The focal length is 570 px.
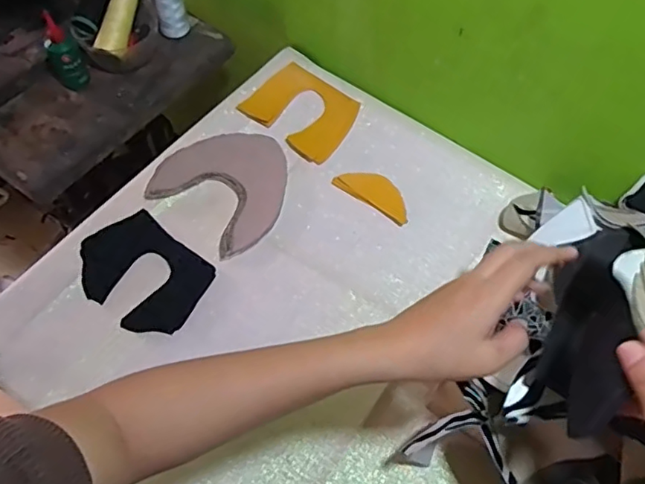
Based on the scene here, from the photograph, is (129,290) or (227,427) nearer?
(227,427)

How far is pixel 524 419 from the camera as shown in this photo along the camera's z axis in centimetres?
42.8

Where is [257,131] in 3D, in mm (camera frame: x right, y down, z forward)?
(-91, -156, 800)

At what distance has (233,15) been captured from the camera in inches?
36.25

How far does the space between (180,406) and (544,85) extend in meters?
0.542

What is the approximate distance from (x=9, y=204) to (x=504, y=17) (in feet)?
4.493

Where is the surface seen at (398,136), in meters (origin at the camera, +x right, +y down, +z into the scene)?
(0.108, -0.150, 0.806)

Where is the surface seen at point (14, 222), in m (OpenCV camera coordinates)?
(-0.815, -0.052, 1.509)

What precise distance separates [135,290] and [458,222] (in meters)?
0.413

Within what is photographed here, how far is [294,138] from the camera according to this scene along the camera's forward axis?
80.0 centimetres

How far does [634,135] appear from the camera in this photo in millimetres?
639

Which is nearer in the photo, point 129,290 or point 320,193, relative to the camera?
point 129,290

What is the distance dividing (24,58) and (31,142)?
0.144 metres

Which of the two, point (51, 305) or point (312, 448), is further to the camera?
point (51, 305)

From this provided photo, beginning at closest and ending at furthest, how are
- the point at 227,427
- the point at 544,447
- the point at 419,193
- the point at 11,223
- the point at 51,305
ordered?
the point at 227,427 < the point at 544,447 < the point at 51,305 < the point at 419,193 < the point at 11,223

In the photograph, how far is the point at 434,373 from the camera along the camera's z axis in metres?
0.376

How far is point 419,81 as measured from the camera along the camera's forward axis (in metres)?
0.793

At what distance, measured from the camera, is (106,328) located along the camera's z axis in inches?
26.27

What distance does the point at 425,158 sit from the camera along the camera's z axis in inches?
31.17

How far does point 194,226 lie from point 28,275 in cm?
20.2

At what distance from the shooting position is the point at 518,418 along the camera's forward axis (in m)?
0.429

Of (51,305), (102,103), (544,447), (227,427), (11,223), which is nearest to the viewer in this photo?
(227,427)

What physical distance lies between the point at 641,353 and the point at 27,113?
826 millimetres
